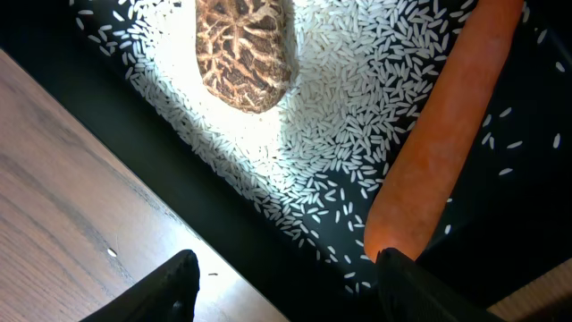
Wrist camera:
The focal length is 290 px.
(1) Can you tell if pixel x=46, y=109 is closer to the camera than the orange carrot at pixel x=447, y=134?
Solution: No
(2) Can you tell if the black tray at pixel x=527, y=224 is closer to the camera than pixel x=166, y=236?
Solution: Yes
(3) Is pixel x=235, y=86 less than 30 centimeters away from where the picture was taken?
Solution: Yes
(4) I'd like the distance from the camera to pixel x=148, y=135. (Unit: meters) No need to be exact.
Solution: Roughly 0.15 meters.
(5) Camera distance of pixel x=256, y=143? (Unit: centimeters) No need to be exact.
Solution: Looks like 16 centimeters.
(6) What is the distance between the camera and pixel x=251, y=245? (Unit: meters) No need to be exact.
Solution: The camera is 0.15 meters from pixel x=251, y=245.
